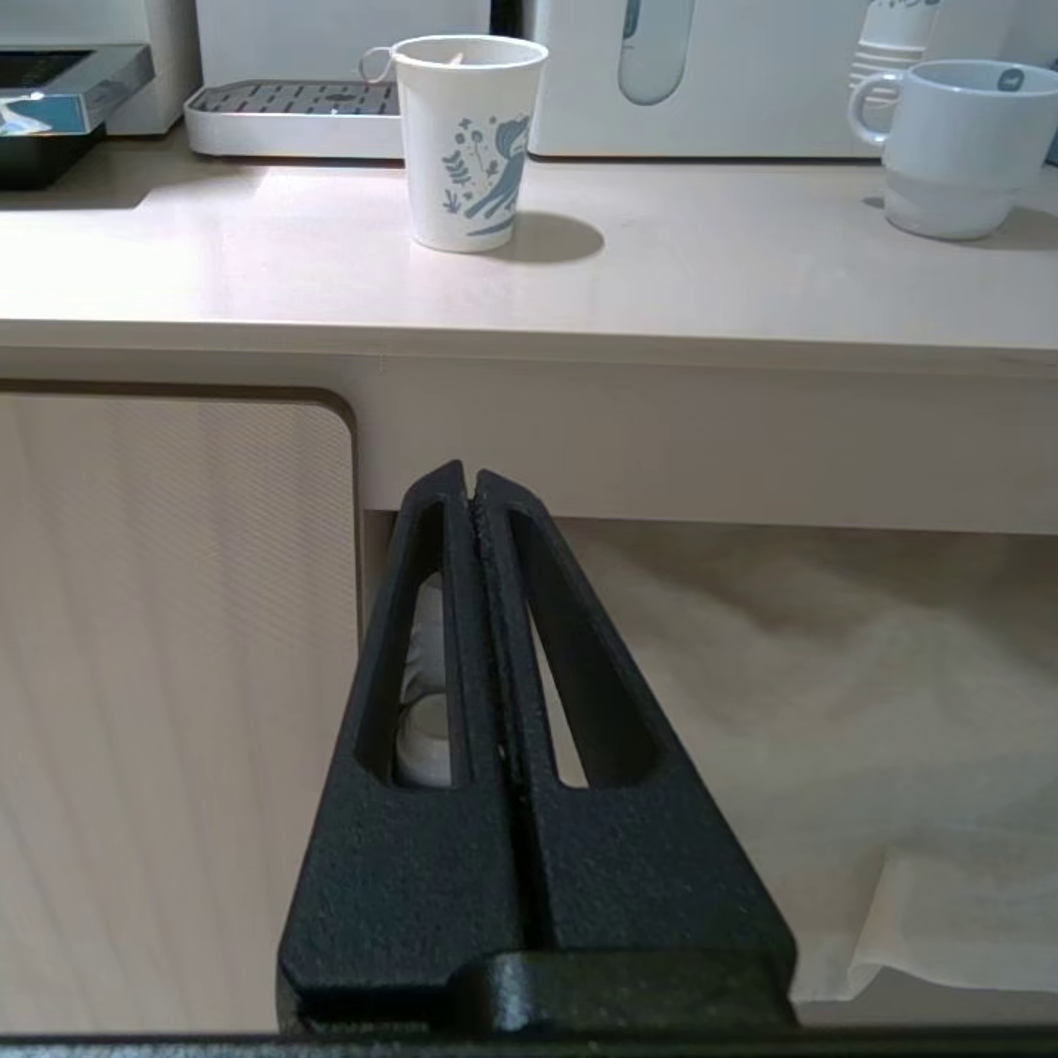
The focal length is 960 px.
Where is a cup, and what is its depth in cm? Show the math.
Pixel: (964, 144)
Edges: (960, 60), (960, 238)
Size in the image = 238 − 60 = 178 px
Physical size ≈ 9.5 cm
Distance = focal length × physical size / size in the image = 960 × 9.5 / 178 = 51.2 cm
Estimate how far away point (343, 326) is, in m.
0.422
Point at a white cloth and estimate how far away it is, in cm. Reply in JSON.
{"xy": [997, 717], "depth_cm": 68.3}
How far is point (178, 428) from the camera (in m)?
0.449
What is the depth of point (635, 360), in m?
0.423
